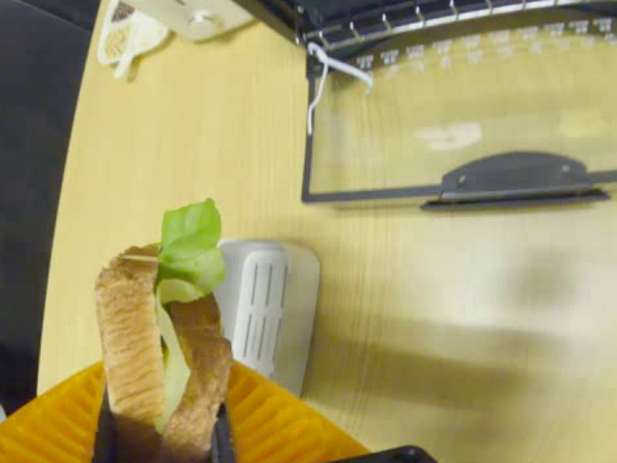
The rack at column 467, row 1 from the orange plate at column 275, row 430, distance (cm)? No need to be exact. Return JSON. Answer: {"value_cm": 28}
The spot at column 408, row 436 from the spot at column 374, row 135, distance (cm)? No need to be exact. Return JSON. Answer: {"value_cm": 22}
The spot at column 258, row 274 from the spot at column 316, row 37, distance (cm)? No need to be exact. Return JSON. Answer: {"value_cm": 20}
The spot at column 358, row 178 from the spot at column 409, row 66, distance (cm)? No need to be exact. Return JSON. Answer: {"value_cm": 10}
